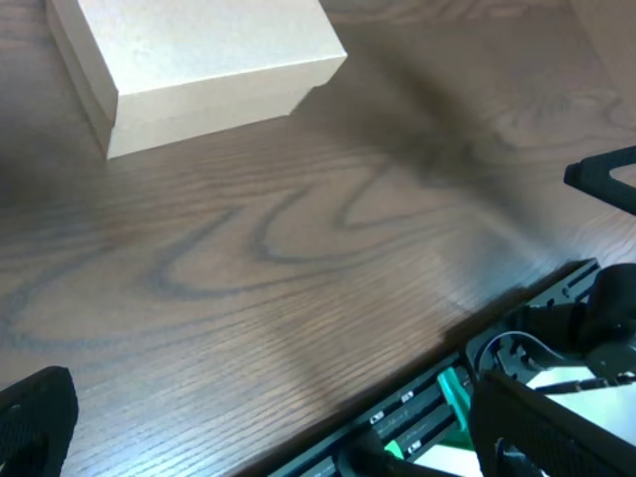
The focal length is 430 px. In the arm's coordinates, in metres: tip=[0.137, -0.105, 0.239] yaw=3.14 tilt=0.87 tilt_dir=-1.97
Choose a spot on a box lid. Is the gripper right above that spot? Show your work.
Box lid: pixel (179, 57)
Going straight down, the gripper lands at: (123, 385)
Gap right in the picture ≈ 0.000 m
Gap up in the picture ≈ 0.207 m
Picture right, in the arm's axes = (cos(yaw), sin(yaw)) = (cos(3.14), sin(3.14)) = (-1.000, 0.002)
Picture up, in the arm's axes = (-sin(yaw), cos(yaw)) = (-0.002, -1.000)
Move = gap right * picture right + gap up * picture up = 0.000 * (-1.000, 0.002) + 0.207 * (-0.002, -1.000) = (0.000, -0.207) m
Goal = tip + move = (0.137, -0.105) + (0.000, -0.207) = (0.137, -0.312) m
Length of the move = sqrt(0.000^2 + (-0.207)^2) = 0.207 m
Lined up (within 0.02 m)? 0.207 >= 0.02, so no
